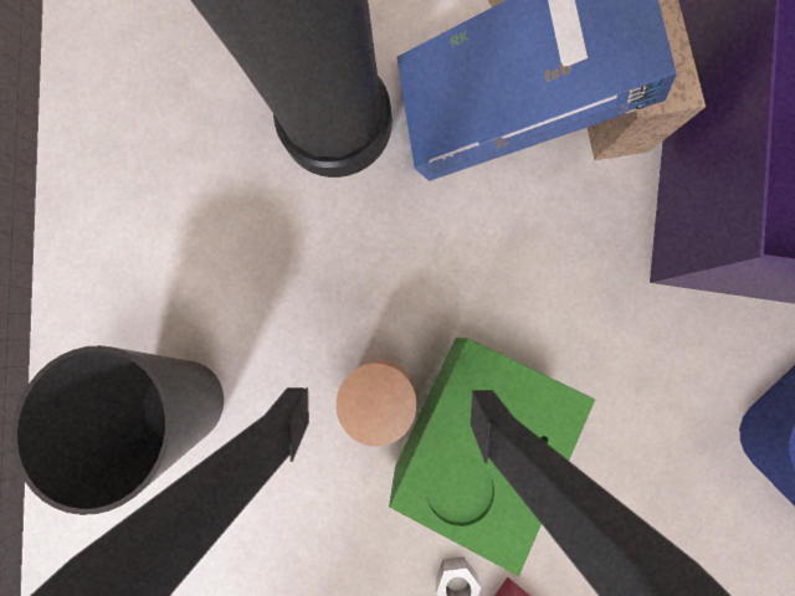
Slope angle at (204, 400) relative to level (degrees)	81°
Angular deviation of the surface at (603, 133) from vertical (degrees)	0°
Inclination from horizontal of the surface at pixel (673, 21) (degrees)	0°
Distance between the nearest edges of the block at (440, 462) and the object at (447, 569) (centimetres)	3 centimetres
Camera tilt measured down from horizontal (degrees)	83°
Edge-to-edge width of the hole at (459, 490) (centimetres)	4 centimetres
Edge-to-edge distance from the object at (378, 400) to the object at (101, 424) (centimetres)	9 centimetres
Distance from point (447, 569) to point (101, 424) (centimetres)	25 centimetres
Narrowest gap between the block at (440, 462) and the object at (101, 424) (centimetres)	12 centimetres
